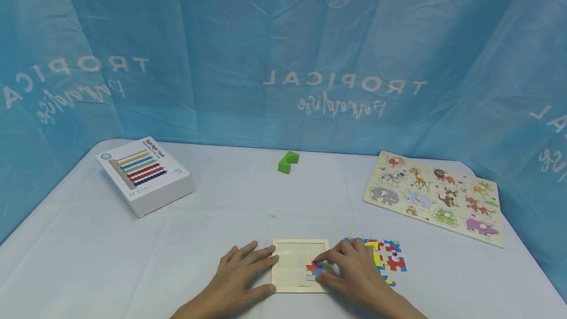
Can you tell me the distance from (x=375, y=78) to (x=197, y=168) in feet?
1.570

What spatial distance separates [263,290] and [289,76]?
0.482 metres

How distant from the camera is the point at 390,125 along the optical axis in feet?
2.327

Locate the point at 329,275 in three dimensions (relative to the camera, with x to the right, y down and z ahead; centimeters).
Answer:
(7.7, 21.4, 44.4)

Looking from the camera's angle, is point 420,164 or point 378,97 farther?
point 420,164

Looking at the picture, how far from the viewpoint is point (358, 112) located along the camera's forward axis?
684mm

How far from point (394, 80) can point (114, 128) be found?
0.715 m

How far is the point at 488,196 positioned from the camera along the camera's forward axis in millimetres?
650

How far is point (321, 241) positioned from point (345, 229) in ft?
0.206

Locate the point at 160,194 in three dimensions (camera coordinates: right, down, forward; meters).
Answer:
(-0.243, 0.078, 0.548)

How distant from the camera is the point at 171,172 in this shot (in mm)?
578

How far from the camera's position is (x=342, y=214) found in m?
0.588

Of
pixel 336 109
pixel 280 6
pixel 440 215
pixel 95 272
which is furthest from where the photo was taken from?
pixel 336 109

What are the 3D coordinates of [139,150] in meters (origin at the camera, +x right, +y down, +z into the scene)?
(-0.325, -0.021, 0.631)

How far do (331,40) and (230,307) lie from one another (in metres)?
0.573

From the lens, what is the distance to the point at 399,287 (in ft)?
1.533

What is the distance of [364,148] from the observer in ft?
2.502

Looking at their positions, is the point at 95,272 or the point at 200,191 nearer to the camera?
the point at 95,272

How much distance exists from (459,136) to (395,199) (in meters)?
0.286

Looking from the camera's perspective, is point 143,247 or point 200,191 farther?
point 200,191

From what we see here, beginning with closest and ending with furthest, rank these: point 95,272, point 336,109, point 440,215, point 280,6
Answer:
point 95,272 → point 280,6 → point 440,215 → point 336,109

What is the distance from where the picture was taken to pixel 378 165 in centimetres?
72.4

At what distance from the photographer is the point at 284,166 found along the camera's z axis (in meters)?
0.678
